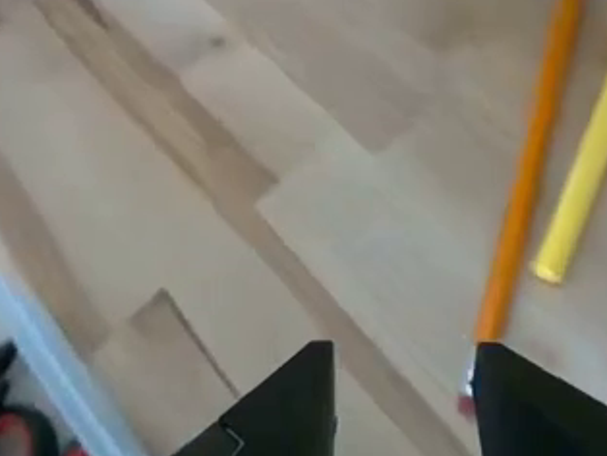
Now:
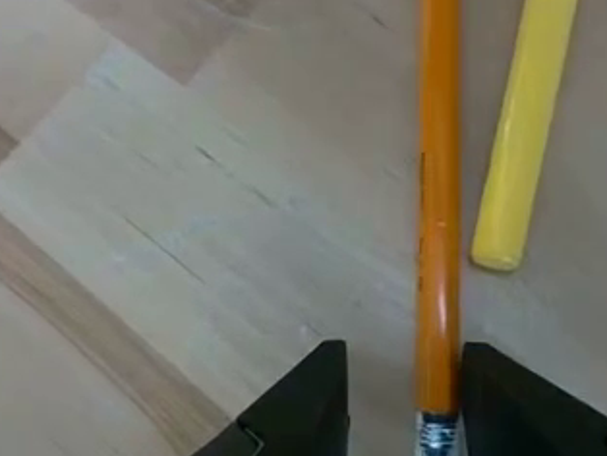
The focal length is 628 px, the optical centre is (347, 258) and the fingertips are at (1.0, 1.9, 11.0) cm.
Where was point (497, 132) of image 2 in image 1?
[562, 195]
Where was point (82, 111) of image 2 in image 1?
[315, 166]
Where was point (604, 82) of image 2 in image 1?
out of view
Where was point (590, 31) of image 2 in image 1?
out of view
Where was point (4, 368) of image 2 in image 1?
[257, 304]
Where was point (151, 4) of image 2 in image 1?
[361, 106]
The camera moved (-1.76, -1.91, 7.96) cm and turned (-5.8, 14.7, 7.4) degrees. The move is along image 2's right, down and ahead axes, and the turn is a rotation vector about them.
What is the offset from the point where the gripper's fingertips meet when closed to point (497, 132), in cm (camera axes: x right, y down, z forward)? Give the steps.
In image 1: (562, 195)
Lens distortion: small
With the camera's turn undone = (562, 195) rotated by (5.8, -14.7, -7.4) degrees = (382, 118)
Shift in x = 382 − 497 = -115 px
Pixels from centre = 382 − 347 = 35 px
Depth = (focal length × move right − pixels from centre × move ahead) / shift = (628 × (-1.76) − 35 × 7.96) / (-115) = (-1105.28 − 278.6) / (-115) = -1383.88 / (-115) = 12.0 cm
Right of the camera = (x − centre x) × depth / focal length = (497 − 347) × 12.0 / 628 = 2.9 cm
Down from the camera = (y − centre y) × depth / focal length = (132 − 258) × 12.0 / 628 = -2.4 cm
Offset = (right, down, depth) − fingertips = (2.9, -2.4, 12.0) − (1.0, 1.9, 11.0) = (1.9, -4.3, 1.0) cm
Would closing now pinch that exact spot? no
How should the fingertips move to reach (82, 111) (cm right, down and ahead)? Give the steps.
In image 1: (315, 166)
Lens distortion: small
With the camera's turn undone = (315, 166) rotated by (5.8, -14.7, -7.4) degrees = (128, 109)
Shift in x = 128 − 82 = 46 px
Pixels from centre = 128 − 347 = -219 px
Depth = (focal length × move right − pixels from centre × move ahead) / shift = (628 × (-1.76) − (-219) × 7.96) / 46 = (-1105.28 − (-1743.24)) / 46 = 637.96 / 46 = 13.9 cm
Right of the camera = (x − centre x) × depth / focal length = (82 − 347) × 13.9 / 628 = -5.9 cm
Down from the camera = (y − centre y) × depth / focal length = (111 − 258) × 13.9 / 628 = -3.3 cm
Offset = (right, down, depth) − fingertips = (-5.9, -3.3, 13.9) − (1.0, 1.9, 11.0) = (-6.9, -5.2, 2.9) cm
Would closing now pinch that exact spot? no
